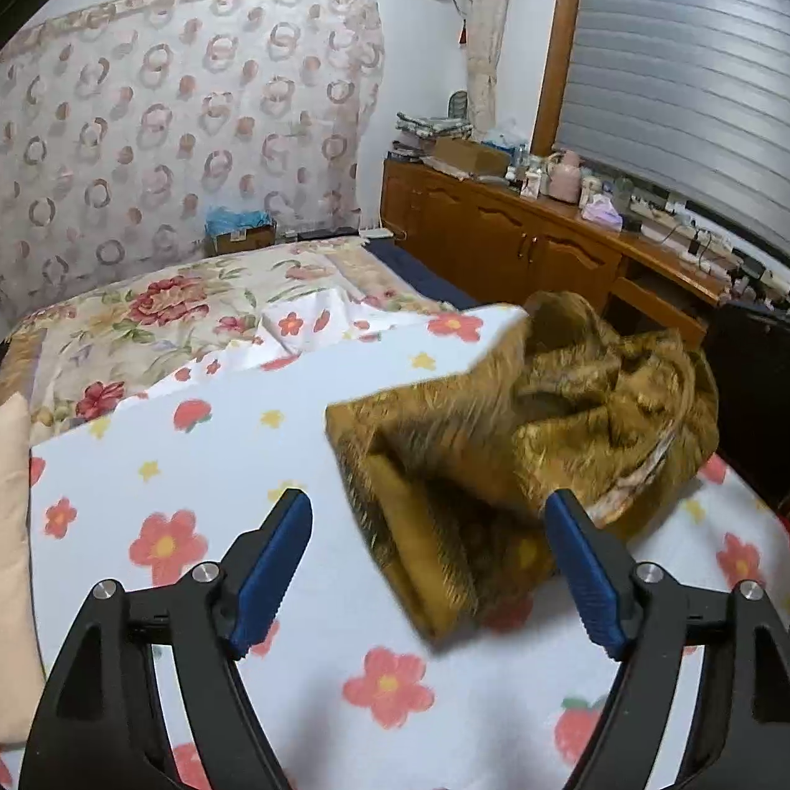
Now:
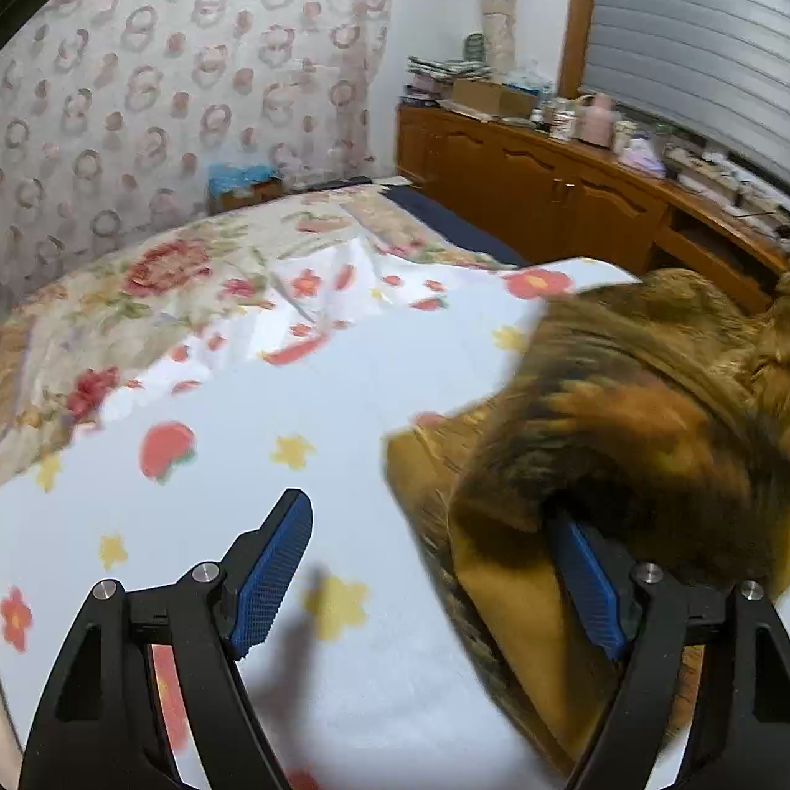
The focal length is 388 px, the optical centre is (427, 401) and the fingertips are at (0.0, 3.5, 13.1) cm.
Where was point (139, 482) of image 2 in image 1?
[172, 433]
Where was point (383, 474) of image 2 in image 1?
[326, 435]
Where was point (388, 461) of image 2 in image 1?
[326, 423]
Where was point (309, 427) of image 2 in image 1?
[284, 408]
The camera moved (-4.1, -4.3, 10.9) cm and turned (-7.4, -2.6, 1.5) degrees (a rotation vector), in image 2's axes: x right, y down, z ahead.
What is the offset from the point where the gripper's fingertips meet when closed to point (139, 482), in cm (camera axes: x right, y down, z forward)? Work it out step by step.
In image 1: (172, 433)
Lens distortion: too large to triangulate
Estimated depth ≈ 14.3 cm
Right of the camera ≈ -13.7 cm
Down from the camera ≈ 3.8 cm
Offset = (right, down, depth) - fingertips = (-13.7, 3.8, 14.3) - (0.0, 3.5, 13.1) = (-13.7, 0.3, 1.2) cm
Would the fingertips close on that exact spot? no
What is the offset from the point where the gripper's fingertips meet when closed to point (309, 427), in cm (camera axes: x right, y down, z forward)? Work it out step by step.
In image 1: (284, 408)
Lens distortion: small
With the camera's turn undone = (284, 408) rotated by (7.4, 2.6, -1.5) degrees = (303, 361)
Shift in y = 361 - 427 = -66 px
Pixels from centre = 361 - 401 = -40 px
Depth = (focal length × move down - pixels from centre × move ahead) / shift = (388 × (-4.3) - (-40) × 10.9) / (-66) = (-1668.4 - (-436)) / (-66) = -1232.4 / (-66) = 18.7 cm
Right of the camera ≈ -5.8 cm
Down from the camera ≈ 1.3 cm
Offset = (right, down, depth) - fingertips = (-5.8, 1.3, 18.7) - (0.0, 3.5, 13.1) = (-5.8, -2.2, 5.6) cm
Would the fingertips close on that exact spot? no
